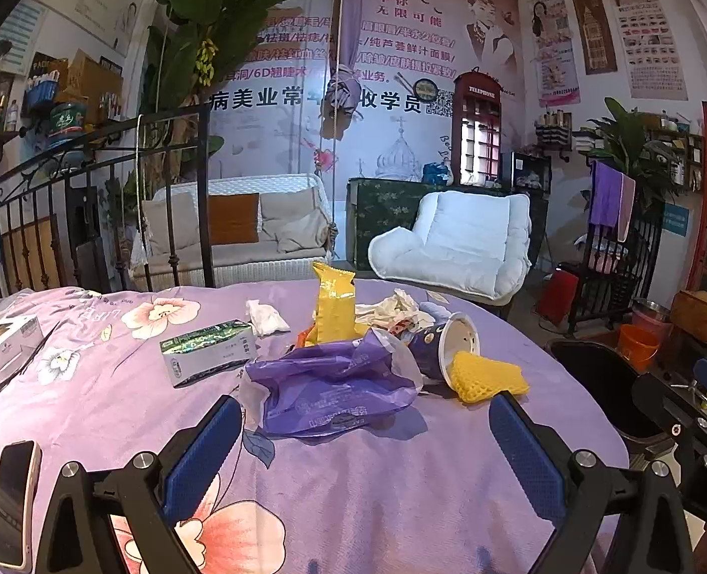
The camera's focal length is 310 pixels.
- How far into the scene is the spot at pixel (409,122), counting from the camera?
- 2.52 m
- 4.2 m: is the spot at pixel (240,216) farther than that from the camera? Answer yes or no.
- no
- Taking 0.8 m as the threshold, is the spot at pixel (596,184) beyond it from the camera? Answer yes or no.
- yes
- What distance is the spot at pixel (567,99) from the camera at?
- 2.02 m
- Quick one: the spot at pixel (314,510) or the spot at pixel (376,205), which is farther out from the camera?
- the spot at pixel (376,205)
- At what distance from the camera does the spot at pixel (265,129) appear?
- 2.32 m
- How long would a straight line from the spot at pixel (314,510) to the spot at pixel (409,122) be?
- 2.93 m
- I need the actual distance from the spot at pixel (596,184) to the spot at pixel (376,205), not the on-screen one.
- 1.58 m
